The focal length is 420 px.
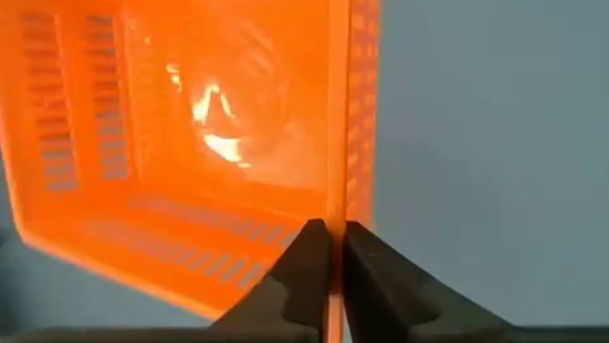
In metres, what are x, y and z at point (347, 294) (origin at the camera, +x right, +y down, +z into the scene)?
(0.010, 0.028, 0.095)

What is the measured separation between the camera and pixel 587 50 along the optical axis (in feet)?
0.794

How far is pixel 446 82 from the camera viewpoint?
0.868 ft

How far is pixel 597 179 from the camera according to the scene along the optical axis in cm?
23.3

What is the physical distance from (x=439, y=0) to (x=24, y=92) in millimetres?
243

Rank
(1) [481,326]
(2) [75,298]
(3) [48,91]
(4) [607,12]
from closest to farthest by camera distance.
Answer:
(1) [481,326]
(3) [48,91]
(4) [607,12]
(2) [75,298]

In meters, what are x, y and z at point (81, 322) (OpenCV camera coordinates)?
(-0.178, 0.121, 0.330)

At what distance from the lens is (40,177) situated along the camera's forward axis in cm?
18.4

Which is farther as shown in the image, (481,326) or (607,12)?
(607,12)

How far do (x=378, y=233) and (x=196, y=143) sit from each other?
0.419ft

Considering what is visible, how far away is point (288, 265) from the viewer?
3.06 inches

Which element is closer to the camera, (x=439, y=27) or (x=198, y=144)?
(x=198, y=144)

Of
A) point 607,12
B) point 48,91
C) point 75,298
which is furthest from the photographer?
point 75,298

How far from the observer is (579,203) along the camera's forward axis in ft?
0.767

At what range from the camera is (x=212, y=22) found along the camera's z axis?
187 millimetres

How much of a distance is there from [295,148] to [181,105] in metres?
0.063

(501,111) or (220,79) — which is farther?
(501,111)

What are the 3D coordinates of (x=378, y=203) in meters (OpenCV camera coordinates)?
(0.047, 0.020, 0.267)

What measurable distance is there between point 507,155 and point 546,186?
2.7 cm

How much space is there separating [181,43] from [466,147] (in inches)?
6.84

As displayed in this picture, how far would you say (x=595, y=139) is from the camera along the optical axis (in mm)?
236

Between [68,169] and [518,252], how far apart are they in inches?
9.51

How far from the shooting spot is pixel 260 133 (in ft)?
0.618
